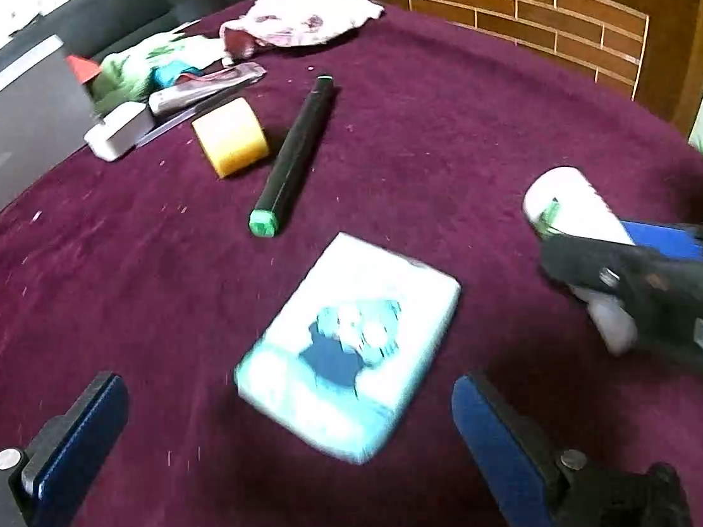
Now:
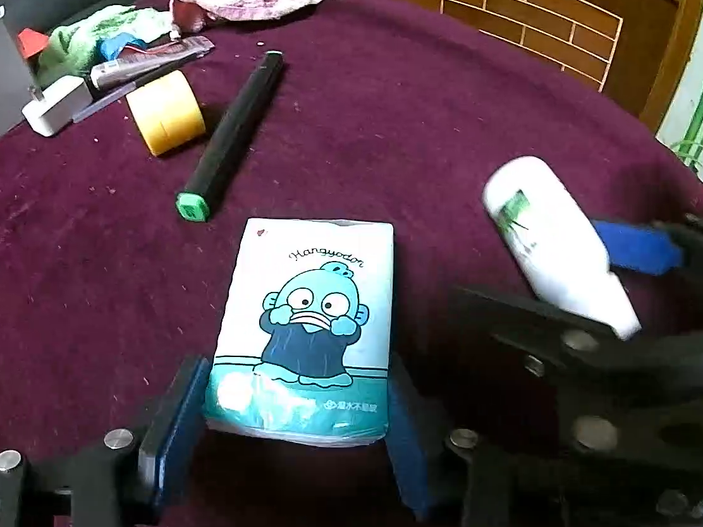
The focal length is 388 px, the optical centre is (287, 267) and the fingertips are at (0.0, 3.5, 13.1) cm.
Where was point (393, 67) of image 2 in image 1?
[435, 85]
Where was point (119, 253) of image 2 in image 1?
[194, 265]
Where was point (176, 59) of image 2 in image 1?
[231, 84]
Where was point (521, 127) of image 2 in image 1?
[556, 136]
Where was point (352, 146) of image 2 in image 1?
[403, 163]
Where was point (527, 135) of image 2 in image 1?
[561, 144]
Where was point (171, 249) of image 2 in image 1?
[245, 261]
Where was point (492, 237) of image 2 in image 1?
[532, 241]
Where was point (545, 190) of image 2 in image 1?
[579, 197]
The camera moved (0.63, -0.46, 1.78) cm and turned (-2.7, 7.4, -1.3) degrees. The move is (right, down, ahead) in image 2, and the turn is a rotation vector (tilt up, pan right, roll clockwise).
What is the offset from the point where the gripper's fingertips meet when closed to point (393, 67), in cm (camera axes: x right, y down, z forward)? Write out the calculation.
In image 1: (435, 85)
Lens distortion: too large to triangulate
Estimated depth ≈ 22.6 cm
Right of the camera ≈ 7.0 cm
Down from the camera ≈ -13.2 cm
Offset = (right, down, depth) - fingertips = (7.0, -13.2, 22.6) - (0.0, 3.5, 13.1) = (7.0, -16.7, 9.5) cm
Is that point where the fingertips would close? no
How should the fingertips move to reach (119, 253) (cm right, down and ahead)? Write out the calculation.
In image 1: (194, 265)
Lens distortion: too large to triangulate
Estimated depth ≈ 16.5 cm
Right of the camera ≈ -7.7 cm
Down from the camera ≈ -0.6 cm
Offset = (right, down, depth) - fingertips = (-7.7, -0.6, 16.5) - (0.0, 3.5, 13.1) = (-7.7, -4.1, 3.4) cm
Is that point where the fingertips would close? no
